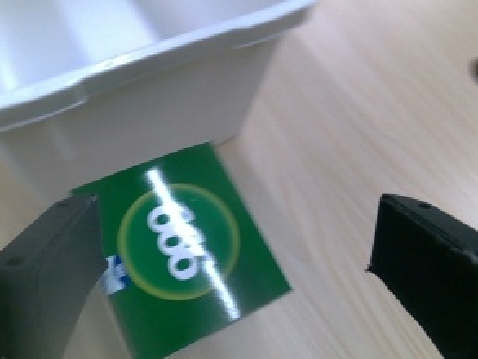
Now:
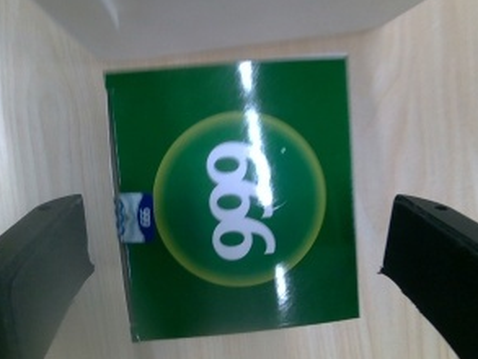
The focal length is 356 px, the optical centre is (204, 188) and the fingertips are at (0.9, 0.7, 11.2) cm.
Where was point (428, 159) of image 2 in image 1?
[312, 200]
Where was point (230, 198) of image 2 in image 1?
[173, 238]
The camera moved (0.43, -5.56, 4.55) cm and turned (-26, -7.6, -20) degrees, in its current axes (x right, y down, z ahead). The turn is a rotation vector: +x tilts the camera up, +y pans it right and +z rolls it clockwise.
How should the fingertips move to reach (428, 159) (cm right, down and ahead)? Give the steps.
Match in image 1: (312, 200)
Lens distortion: small
Corrected for the turn = (312, 200) rotated by (26, 7.6, 20) degrees = (393, 81)
Parallax in y = 81 - 159 = -78 px
Pixels from centre = 81 - 188 = -107 px
Depth = (focal length * move down - pixels from centre * move ahead) / parallax = (356 * (-5.56) - (-107) * 4.55) / (-78) = (-1979.36 - (-486.85)) / (-78) = -1492.51 / (-78) = 19.1 cm
Right of the camera = (x - centre x) * depth / focal length = (428 - 204) * 19.1 / 356 = 12.0 cm
Down from the camera = (y - centre y) * depth / focal length = (159 - 188) * 19.1 / 356 = -1.6 cm
Offset = (right, down, depth) - fingertips = (12.0, -1.6, 19.1) - (0.9, 0.7, 11.2) = (11.1, -2.3, 7.9) cm
Would the fingertips close on that exact spot? no
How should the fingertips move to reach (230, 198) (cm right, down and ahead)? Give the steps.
Match in image 1: (173, 238)
Lens distortion: small
Corrected for the turn = (173, 238) rotated by (26, 7.6, 20) degrees = (233, 70)
Parallax in y = 70 - 198 = -128 px
Pixels from centre = 70 - 188 = -118 px
Depth = (focal length * move down - pixels from centre * move ahead) / parallax = (356 * (-5.56) - (-118) * 4.55) / (-128) = (-1979.36 - (-536.9)) / (-128) = -1442.46 / (-128) = 11.3 cm
Right of the camera = (x - centre x) * depth / focal length = (230 - 204) * 11.3 / 356 = 0.8 cm
Down from the camera = (y - centre y) * depth / focal length = (198 - 188) * 11.3 / 356 = 0.3 cm
Offset = (right, down, depth) - fingertips = (0.8, 0.3, 11.3) - (0.9, 0.7, 11.2) = (-0.1, -0.4, 0.1) cm
Would the fingertips close on that exact spot? yes
